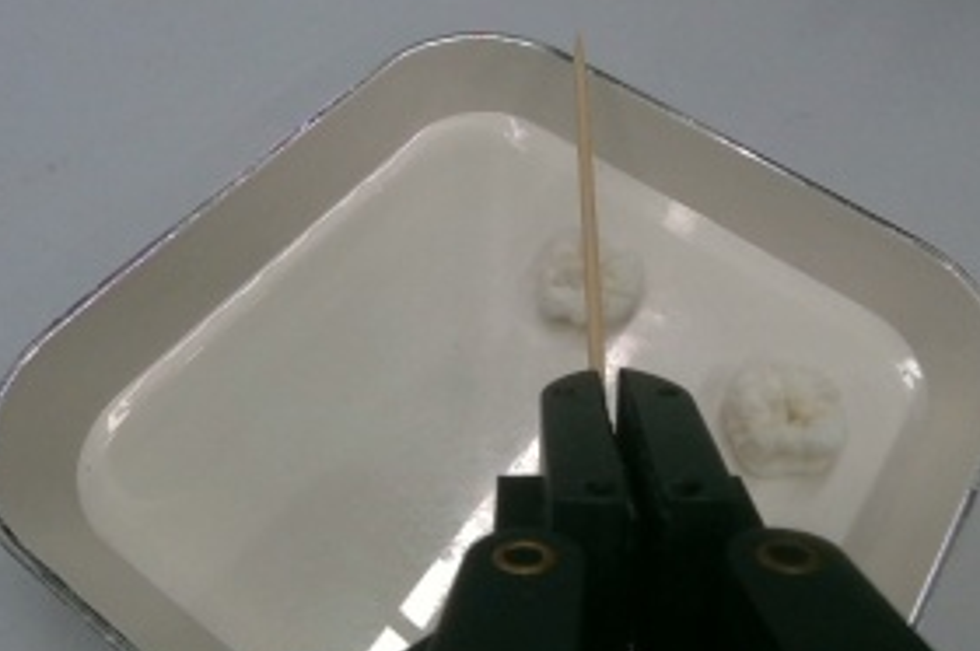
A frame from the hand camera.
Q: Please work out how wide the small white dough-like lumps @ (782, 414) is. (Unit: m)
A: I'd put it at 0.023 m.
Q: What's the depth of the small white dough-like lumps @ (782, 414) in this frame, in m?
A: Around 0.146 m.
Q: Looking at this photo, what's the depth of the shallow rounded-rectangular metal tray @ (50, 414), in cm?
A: Maybe 13.6 cm.
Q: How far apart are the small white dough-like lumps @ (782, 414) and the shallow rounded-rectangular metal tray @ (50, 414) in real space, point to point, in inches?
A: About 5.3 in.
